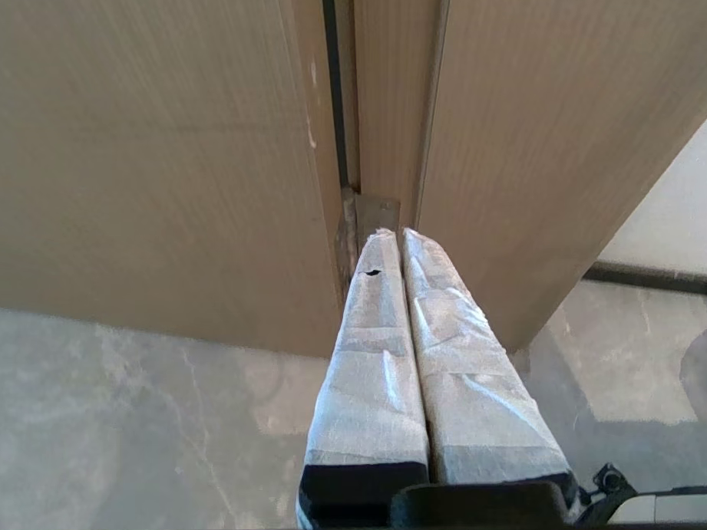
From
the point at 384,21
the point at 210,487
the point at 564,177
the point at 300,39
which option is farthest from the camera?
the point at 210,487

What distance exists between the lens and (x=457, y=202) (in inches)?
17.94

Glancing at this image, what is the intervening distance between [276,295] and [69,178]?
238 mm

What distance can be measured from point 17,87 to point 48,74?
1.42 inches

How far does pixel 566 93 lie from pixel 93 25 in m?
0.29

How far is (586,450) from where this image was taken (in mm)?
695

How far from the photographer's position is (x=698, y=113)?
1.069 ft

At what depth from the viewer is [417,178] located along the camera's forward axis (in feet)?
1.46

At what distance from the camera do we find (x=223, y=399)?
0.73 meters

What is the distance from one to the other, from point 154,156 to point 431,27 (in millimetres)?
216

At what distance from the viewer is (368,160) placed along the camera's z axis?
44.7 cm

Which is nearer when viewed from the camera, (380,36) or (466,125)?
(380,36)

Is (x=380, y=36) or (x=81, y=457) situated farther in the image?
(x=81, y=457)

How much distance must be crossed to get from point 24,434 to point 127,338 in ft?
0.62

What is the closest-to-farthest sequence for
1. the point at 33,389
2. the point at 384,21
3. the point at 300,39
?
the point at 300,39 → the point at 384,21 → the point at 33,389

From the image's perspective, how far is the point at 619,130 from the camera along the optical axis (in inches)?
13.76

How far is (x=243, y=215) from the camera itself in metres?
0.42

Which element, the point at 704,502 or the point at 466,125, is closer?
the point at 466,125

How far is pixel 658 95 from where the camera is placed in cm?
31.9

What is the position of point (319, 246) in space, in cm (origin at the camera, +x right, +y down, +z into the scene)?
(-3.0, -1.6, 45.0)

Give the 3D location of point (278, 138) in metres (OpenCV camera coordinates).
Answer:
(-0.049, -0.083, 0.332)

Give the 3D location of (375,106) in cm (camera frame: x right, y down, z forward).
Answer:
(1.8, -12.3, 39.0)

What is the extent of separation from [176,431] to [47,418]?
0.641 ft
